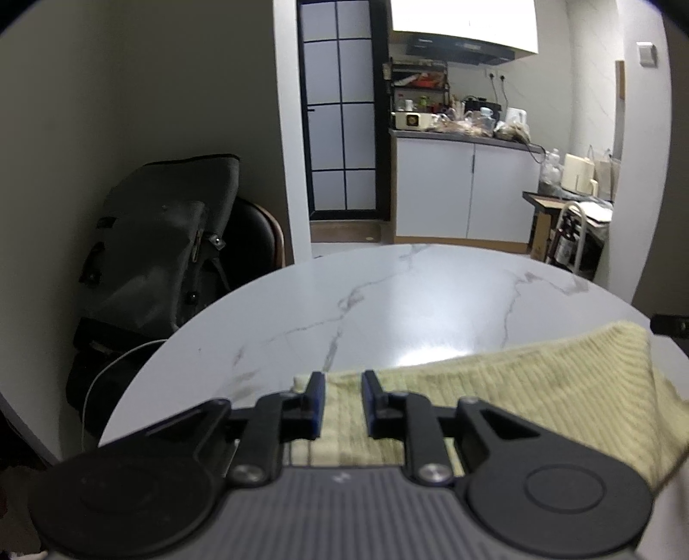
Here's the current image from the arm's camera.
Question: What distance is the spot at pixel 410,77 from the camera at?
Answer: Around 1.769m.

Question: Distance from camera to the spot at pixel 336,209: does it exceed 3.7m? Reply YES or NO.
Answer: NO.

Question: From this vantage point, how far off is the spot at pixel 155,84?
Answer: 0.547m, roughly.

Question: Give me the depth of the spot at pixel 317,320.
Answer: About 0.289m.

Question: At what distance from the camera does the spot at pixel 228,138 appear?
Answer: I'd estimate 0.642m.

Question: What's the depth of the spot at pixel 493,396 in this frame?
Answer: Roughly 0.200m from the viewpoint.

Question: I'd like the distance from the camera to the spot at pixel 199,296.
Answer: The depth is 0.556m.

